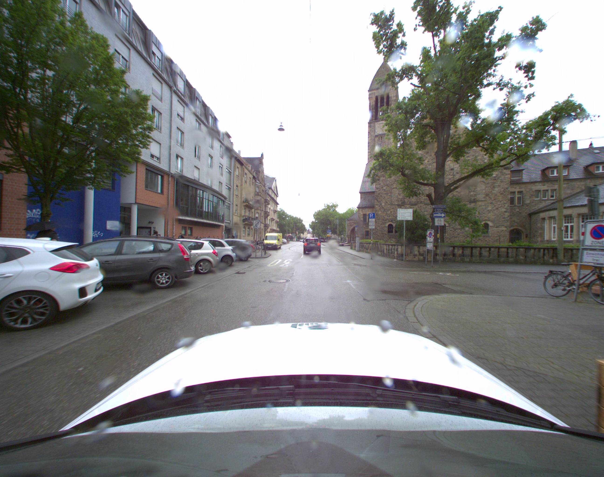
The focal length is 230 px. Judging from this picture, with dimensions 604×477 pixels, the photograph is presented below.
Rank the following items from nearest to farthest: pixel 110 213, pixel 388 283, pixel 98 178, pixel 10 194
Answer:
pixel 388 283, pixel 98 178, pixel 10 194, pixel 110 213

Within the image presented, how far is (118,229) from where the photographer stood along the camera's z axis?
1665cm

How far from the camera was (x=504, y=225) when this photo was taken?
28057 millimetres

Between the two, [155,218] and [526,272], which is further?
[155,218]

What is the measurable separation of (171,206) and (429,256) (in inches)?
914

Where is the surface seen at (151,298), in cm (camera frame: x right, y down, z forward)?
(-441, 172, 646)

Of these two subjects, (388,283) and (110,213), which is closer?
(388,283)

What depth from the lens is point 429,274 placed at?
33.1 feet

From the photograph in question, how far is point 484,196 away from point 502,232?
488cm

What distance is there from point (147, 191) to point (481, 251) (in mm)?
26072

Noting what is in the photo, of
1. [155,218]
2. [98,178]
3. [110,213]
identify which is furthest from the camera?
[155,218]

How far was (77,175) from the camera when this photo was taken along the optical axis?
8.68 metres

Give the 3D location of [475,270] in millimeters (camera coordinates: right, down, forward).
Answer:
(9090, 1772, 12116)

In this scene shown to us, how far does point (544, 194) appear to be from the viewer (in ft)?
105

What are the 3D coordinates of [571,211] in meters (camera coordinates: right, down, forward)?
(26.46, -2.55, 22.58)

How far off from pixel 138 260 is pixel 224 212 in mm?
32054

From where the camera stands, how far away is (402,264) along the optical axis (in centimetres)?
1399

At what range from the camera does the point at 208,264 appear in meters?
9.93

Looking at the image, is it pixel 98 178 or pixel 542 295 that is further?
pixel 98 178

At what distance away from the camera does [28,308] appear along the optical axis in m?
3.66

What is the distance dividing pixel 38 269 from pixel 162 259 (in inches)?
118

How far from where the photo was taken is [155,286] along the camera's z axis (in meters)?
6.68

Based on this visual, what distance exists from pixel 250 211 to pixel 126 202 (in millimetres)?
32264
